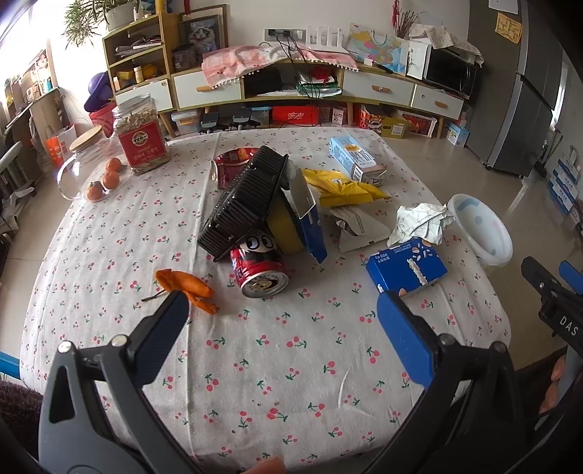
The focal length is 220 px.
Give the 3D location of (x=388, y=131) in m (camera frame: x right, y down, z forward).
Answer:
(0.644, -0.593, 1.158)

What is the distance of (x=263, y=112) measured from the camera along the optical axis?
1.16m

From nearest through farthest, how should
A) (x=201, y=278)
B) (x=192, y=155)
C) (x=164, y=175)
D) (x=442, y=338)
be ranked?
(x=442, y=338) → (x=201, y=278) → (x=164, y=175) → (x=192, y=155)

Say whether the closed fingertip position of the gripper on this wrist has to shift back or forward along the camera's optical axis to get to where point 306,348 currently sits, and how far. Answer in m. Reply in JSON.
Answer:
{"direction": "forward", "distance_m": 0.063}

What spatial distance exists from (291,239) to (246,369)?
142 mm

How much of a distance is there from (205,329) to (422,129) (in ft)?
5.56

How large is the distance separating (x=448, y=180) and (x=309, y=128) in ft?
3.05

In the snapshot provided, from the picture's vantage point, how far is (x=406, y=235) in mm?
255

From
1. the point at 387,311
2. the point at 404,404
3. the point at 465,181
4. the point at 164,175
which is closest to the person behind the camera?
the point at 387,311

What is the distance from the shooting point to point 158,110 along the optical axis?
1002 millimetres

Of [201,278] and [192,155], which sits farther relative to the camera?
[192,155]

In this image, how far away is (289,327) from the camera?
8.18 inches

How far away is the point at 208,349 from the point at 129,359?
5.91 inches

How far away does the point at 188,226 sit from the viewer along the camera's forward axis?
289 mm

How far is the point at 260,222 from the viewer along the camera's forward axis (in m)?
0.19

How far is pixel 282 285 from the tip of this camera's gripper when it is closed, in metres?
0.10

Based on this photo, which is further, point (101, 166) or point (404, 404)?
point (101, 166)

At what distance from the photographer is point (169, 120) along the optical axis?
1102 millimetres

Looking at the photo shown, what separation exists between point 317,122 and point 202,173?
1.08 m

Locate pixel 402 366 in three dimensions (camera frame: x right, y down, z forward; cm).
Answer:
(12.1, 13.8, 17.1)

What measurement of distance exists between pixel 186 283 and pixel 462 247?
39.2 cm

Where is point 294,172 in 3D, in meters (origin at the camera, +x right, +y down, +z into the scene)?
(0.013, -0.063, 0.246)

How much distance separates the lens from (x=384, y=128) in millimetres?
1146

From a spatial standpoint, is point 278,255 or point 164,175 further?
point 164,175

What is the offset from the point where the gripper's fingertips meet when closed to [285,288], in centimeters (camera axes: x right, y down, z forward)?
(0.4, 3.0, 10.7)

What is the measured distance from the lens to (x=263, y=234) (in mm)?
228

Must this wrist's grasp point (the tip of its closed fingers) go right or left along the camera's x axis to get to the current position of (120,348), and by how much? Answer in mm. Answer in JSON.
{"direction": "left", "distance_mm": 59}
